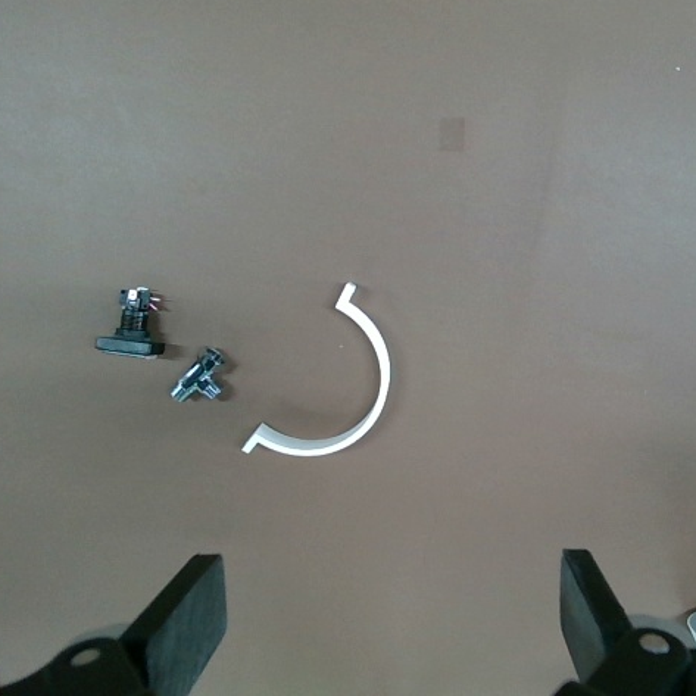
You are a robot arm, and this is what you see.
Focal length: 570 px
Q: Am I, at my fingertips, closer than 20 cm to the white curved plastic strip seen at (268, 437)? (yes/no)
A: no
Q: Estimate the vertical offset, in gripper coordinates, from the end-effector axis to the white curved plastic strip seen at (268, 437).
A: 5.9 cm down
